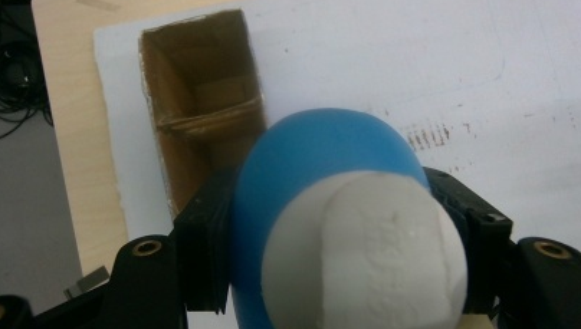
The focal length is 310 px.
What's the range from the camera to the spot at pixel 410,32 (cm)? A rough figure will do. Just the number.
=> 47
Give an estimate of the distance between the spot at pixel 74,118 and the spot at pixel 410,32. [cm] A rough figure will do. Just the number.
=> 52
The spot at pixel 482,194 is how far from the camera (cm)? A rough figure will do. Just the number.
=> 45
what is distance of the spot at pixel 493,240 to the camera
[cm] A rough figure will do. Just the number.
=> 7
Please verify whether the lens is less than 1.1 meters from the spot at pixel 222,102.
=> Yes.
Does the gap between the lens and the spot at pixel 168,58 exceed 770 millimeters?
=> No.
